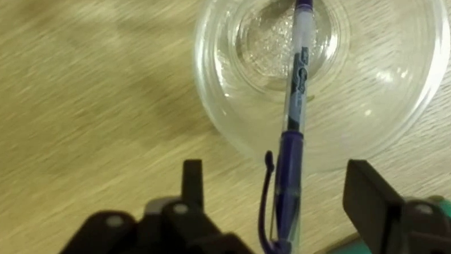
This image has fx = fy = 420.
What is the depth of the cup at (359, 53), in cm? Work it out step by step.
Physical size ≈ 13.8 cm
Endpoints: (194, 53), (449, 53)
Size in the image = 449 - 194 = 255 px
Distance from the camera = focal length * physical size / size in the image = 420 * 13.8 / 255 = 22.7 cm
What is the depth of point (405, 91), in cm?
23.6
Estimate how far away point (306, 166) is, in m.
0.251
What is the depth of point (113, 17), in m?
0.223
